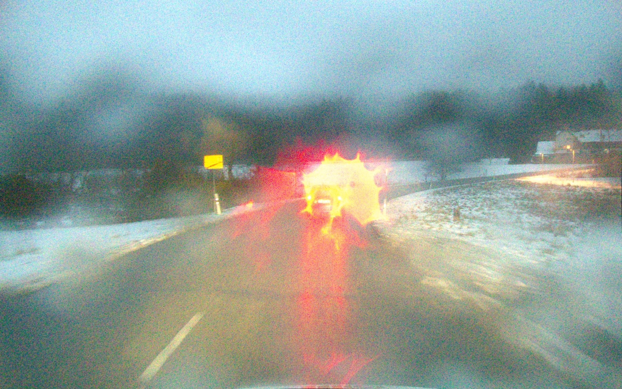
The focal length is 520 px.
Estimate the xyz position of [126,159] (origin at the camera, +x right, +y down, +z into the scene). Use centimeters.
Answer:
(-1306, -213, 3595)

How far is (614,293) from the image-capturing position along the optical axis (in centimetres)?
801

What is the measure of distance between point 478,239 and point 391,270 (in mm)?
6767

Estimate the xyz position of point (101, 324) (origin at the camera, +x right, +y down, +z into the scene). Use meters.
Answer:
(-2.43, 1.44, 5.92)

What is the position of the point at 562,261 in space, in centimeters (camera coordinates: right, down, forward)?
(551, 148, 1167)

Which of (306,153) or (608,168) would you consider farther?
(306,153)

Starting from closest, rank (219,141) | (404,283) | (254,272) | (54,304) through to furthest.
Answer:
(54,304) < (404,283) < (254,272) < (219,141)

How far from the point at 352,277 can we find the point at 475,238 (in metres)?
8.39

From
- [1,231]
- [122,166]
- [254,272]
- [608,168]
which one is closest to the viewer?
[254,272]

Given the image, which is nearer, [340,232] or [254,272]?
[254,272]

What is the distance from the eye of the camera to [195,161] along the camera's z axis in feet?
80.8

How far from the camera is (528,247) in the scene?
14.1m

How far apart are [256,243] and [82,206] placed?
24.2 metres

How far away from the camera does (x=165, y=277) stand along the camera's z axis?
877 cm

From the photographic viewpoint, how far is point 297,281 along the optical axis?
28.4 feet

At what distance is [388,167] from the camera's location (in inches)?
952

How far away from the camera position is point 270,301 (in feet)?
24.0

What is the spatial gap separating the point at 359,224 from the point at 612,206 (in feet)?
30.3

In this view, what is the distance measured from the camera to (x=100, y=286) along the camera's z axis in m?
8.15

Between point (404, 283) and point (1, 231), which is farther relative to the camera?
point (1, 231)

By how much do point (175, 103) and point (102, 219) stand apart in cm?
1396

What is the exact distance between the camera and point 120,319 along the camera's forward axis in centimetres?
608

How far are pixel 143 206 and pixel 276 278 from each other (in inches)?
1144
